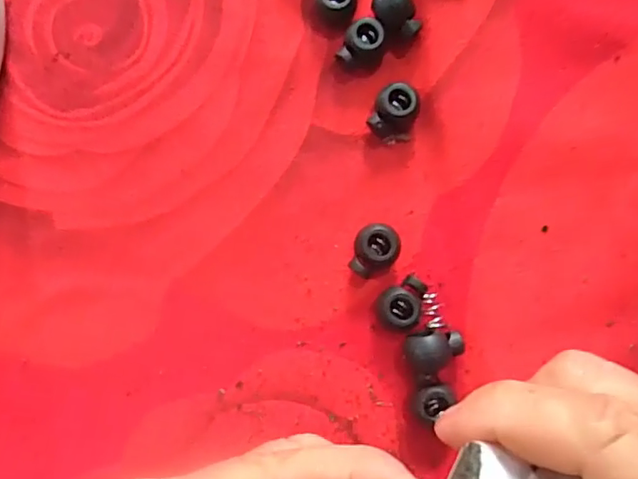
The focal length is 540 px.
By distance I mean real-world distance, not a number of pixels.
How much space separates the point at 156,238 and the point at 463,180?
110 millimetres

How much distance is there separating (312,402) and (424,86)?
11.9cm

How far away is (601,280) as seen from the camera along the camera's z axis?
18.5cm

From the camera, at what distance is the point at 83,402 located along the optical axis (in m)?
0.182

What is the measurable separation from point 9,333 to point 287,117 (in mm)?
124

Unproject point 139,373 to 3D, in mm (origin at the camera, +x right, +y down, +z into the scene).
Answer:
(-63, 47, 185)

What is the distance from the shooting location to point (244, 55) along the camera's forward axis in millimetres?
197

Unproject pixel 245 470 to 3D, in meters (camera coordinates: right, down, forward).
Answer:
(-0.018, 0.058, 0.134)

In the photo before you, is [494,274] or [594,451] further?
[494,274]

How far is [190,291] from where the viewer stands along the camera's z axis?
0.622 feet

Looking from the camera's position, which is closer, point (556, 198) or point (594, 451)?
point (594, 451)

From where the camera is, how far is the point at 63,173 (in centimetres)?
19.1

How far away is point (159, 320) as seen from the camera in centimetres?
18.8

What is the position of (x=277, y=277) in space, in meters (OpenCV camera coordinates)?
(-0.015, 0.013, 0.190)

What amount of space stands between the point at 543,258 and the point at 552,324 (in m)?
0.022

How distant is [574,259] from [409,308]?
0.196 feet

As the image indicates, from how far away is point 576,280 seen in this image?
185 mm

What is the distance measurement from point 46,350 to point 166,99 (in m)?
0.099

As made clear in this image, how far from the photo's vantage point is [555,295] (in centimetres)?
18.4

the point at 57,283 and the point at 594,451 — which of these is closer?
the point at 594,451

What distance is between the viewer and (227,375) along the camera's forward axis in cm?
18.6
